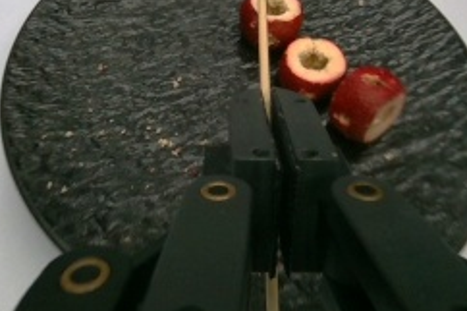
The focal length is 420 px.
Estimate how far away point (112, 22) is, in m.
0.20
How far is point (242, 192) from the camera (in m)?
0.07
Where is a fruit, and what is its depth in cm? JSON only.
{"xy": [367, 105], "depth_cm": 16.2}
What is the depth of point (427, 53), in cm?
20.1
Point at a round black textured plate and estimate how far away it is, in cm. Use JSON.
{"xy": [132, 60], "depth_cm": 19.1}
